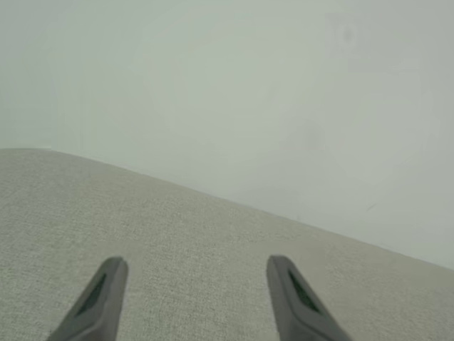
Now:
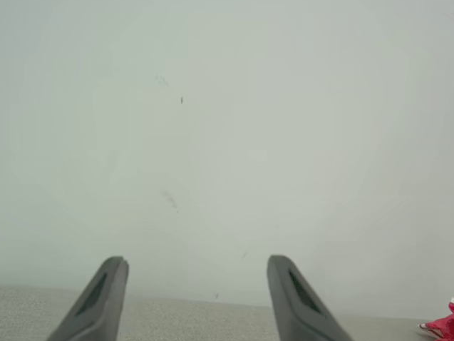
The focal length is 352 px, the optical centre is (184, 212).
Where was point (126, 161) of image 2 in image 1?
[278, 94]
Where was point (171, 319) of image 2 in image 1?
[312, 232]
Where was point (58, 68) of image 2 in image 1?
out of view
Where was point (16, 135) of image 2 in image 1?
[188, 59]
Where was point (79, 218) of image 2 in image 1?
[225, 143]
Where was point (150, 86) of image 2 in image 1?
[317, 22]
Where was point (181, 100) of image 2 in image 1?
[345, 39]
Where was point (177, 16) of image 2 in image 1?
out of view
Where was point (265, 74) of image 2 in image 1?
[440, 20]
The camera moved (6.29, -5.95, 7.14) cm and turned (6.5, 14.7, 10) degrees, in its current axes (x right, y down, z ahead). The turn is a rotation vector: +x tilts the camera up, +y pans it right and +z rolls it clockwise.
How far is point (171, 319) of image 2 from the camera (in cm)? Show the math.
In image 1: (312, 232)
Lens distortion: small
With the camera's turn undone = (312, 232) rotated by (-6.5, -14.7, -10) degrees = (222, 256)
Parallax in y = 256 − 319 = -63 px
Pixels from centre = 256 − 212 = 44 px
Depth = (focal length × move down − pixels from centre × move ahead) ÷ parallax = (352 × (-5.95) − 44 × 7.14) ÷ (-63) = (-2094.4 − 314.16) ÷ (-63) = -2408.56 ÷ (-63) = 38.2 cm
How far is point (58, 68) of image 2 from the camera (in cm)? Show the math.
In image 1: out of view, so can't triangulate
Depth ≈ 49.1 cm
